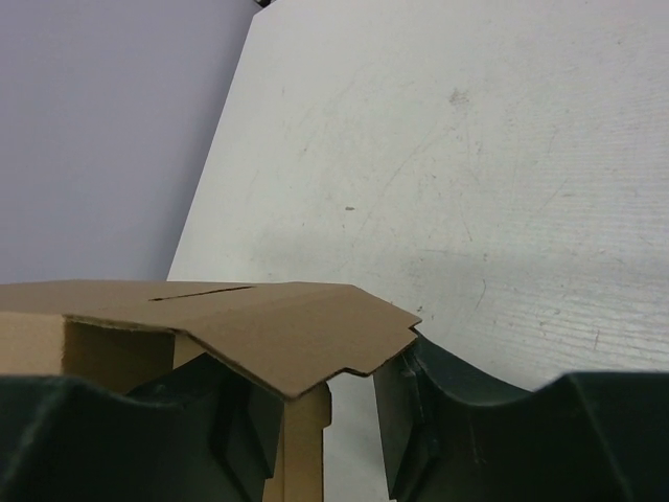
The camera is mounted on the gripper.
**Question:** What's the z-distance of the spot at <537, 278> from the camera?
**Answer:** Around 23.4 cm.

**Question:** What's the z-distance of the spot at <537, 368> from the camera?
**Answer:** Around 22.0 cm.

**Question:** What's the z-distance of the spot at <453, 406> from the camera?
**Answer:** Around 5.9 cm.

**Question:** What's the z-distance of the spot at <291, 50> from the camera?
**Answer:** Around 57.3 cm.

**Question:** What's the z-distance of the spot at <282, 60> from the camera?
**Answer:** Around 58.2 cm.

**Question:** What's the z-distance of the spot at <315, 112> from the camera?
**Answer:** Around 47.4 cm.

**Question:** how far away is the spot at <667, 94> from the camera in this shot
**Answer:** Around 21.3 cm.

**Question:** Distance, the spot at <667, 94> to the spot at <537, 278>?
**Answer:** roughly 11.6 cm

